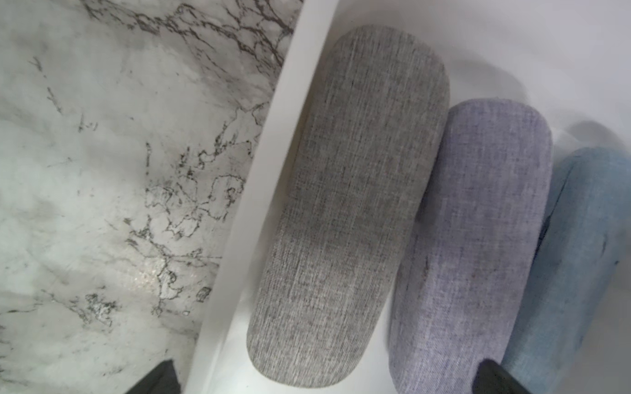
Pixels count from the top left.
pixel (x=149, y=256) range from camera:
15.3 centimeters
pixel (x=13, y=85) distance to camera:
12.8 centimeters
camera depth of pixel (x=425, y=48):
11.9 centimeters
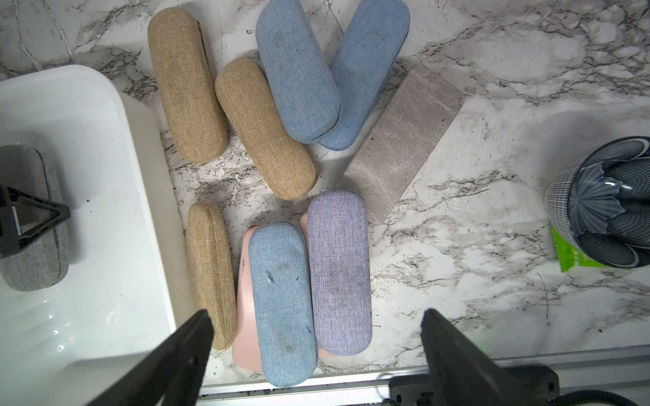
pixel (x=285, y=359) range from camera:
23.8 centimeters
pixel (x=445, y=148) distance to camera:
27.7 centimeters
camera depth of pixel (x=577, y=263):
25.7 centimeters
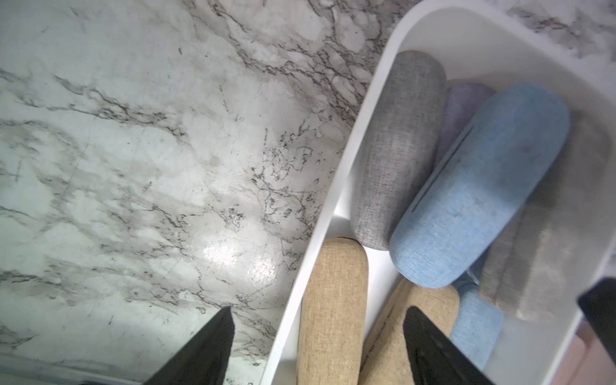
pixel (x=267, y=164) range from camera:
20.0 centimeters
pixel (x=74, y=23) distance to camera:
16.6 centimeters
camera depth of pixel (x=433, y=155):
18.2 centimeters
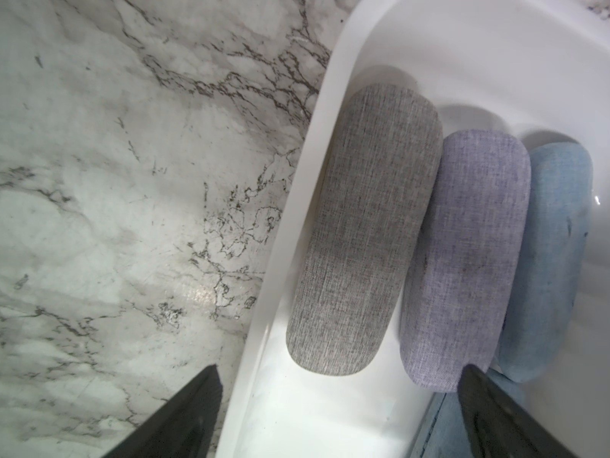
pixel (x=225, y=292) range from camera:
17.2 centimeters
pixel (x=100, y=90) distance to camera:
14.4 centimeters
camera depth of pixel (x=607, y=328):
15.5 centimeters
